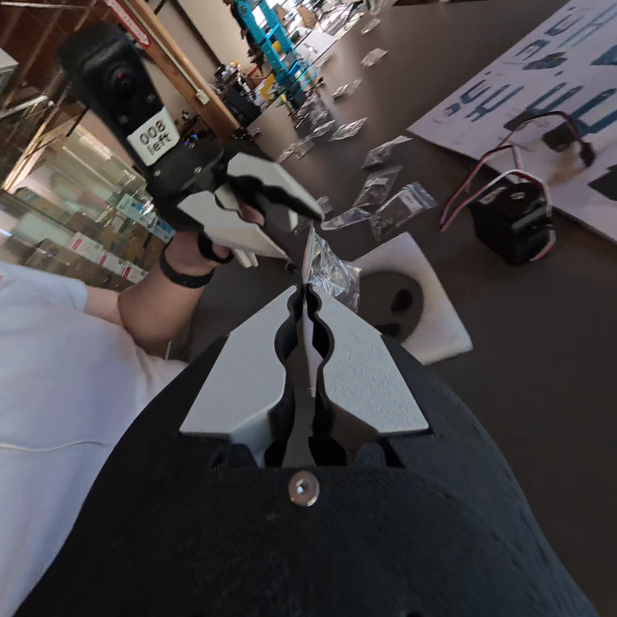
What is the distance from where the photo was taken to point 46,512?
16.4 centimetres

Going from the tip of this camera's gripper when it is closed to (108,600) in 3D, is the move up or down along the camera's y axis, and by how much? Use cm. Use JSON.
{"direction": "down", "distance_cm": 5.6}

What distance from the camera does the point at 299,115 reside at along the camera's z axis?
0.619 meters

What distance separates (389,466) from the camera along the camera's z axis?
6.0 centimetres

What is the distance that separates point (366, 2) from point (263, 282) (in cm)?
482.1

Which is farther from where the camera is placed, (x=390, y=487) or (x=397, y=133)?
(x=397, y=133)

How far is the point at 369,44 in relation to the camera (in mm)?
590

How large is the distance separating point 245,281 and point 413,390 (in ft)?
1.076

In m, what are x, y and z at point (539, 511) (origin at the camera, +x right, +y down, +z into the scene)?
(0.105, 0.092, 0.117)

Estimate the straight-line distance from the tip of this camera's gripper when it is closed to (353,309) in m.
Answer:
0.036

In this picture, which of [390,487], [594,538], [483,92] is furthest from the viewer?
[483,92]

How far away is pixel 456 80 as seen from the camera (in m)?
0.324

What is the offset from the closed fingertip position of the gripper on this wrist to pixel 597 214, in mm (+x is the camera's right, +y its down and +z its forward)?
(180, -45, 7)

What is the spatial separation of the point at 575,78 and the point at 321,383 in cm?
32.6

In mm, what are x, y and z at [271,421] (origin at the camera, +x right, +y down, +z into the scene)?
(-10, 30, 70)

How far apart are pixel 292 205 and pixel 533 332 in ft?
0.559

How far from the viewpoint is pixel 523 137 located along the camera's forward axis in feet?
0.691

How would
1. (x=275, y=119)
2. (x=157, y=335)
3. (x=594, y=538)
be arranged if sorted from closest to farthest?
(x=594, y=538) < (x=157, y=335) < (x=275, y=119)

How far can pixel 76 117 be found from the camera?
16.312 ft

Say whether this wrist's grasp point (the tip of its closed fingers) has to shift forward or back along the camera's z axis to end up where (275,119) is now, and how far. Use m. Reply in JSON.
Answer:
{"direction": "forward", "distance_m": 0.582}

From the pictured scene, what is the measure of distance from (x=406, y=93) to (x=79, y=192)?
12.157 ft

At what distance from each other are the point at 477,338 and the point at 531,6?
441mm

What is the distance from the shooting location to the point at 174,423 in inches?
2.61

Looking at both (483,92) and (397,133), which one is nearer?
(483,92)

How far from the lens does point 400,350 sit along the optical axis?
8.9cm

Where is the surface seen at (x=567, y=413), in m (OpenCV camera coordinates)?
(0.128, 0.052, 0.128)

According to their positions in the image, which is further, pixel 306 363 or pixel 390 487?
pixel 306 363
